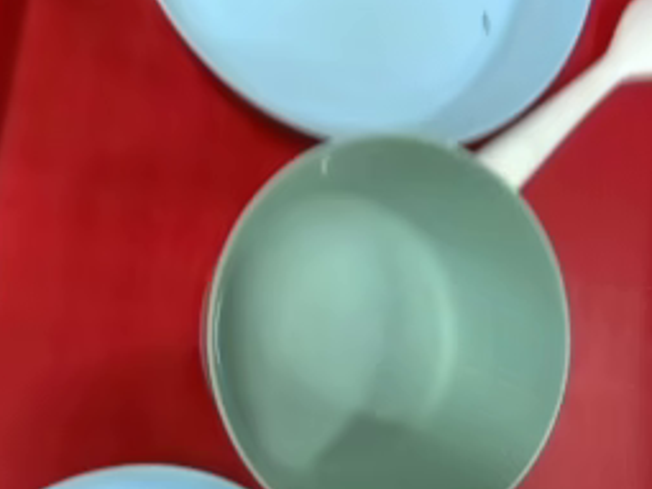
- Give the depth of the spot at pixel (34,346) relative to the camera.
- 24.5 cm
- Tell me how far into the scene the spot at pixel (180,37) sits, measured from the camera.
- 27.4 cm
- So how far is the spot at pixel (499,44) from the spot at pixel (111,108)?
- 15.0 cm
- Calculate the distance from the spot at pixel (85,405) to the spot at pixel (180,37).
- 12.4 cm
- The spot at pixel (410,362) from the spot at pixel (34,346), distance?
- 13.0 cm
- What's the camera's distance to the spot at pixel (410,362)?
- 30.0 cm
- Is the spot at pixel (111,108) less than 20 cm away from where the picture was taken? (yes/no)
- no
- Less than 60 cm from the camera: is that where the spot at pixel (545,211) is? (yes/no)
- yes
